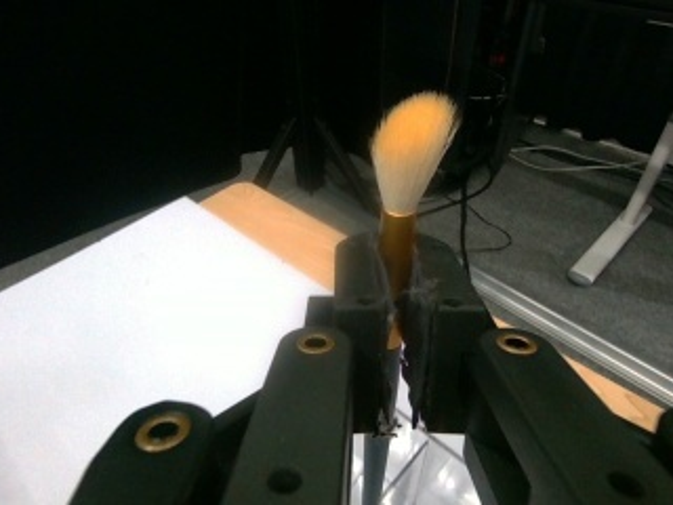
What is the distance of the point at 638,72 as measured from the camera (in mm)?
1688

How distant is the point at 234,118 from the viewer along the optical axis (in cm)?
139.1

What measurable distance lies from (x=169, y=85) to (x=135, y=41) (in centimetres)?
13.6

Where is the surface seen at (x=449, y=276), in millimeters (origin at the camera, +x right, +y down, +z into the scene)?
(21, 5, 85)

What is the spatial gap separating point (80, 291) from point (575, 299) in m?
1.241

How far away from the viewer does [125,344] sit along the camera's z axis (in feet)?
1.454

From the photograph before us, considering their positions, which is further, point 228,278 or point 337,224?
point 337,224

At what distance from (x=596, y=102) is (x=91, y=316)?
2.019m

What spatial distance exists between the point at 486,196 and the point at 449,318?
66.33 inches

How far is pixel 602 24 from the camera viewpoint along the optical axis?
1.674 metres

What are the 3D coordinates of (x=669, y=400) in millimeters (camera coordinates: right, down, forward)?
(766, 341, 1030)

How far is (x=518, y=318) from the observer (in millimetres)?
1237

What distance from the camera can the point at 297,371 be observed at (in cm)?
6.5

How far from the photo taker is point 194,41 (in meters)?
1.184

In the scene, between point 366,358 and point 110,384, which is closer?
point 366,358

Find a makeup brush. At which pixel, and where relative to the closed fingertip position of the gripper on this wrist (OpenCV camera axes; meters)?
[409,171], offset (0.003, -0.022, -0.023)

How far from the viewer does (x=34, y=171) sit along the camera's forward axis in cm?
99.9
